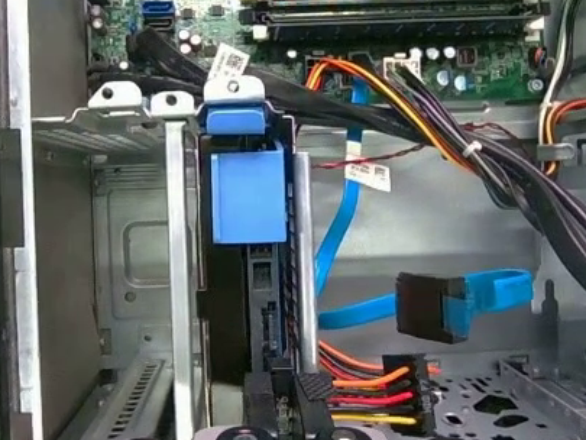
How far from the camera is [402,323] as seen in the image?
138mm

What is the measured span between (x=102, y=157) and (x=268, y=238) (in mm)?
176

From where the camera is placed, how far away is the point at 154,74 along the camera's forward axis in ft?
0.817

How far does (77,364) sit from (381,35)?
0.216 metres

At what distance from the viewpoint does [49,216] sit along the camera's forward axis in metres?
0.226

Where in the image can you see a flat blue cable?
(483, 295)

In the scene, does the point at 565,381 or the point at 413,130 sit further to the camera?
the point at 565,381

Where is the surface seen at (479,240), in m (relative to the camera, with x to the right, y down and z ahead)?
(0.105, 0.011, 0.337)

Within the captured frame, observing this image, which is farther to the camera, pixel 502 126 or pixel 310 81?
pixel 502 126

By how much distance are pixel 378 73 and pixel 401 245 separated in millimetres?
100

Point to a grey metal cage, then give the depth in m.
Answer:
[128, 258], 0.312 m

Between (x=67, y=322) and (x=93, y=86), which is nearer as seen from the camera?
(x=67, y=322)

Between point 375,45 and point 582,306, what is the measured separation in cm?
16.1

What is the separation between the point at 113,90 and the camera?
15.9 cm

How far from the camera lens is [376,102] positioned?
10.96 inches

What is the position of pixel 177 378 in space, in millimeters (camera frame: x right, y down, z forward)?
(-34, 46, 169)

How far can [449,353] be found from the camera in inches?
13.42

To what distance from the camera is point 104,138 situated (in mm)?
213

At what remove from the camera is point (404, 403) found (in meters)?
0.182
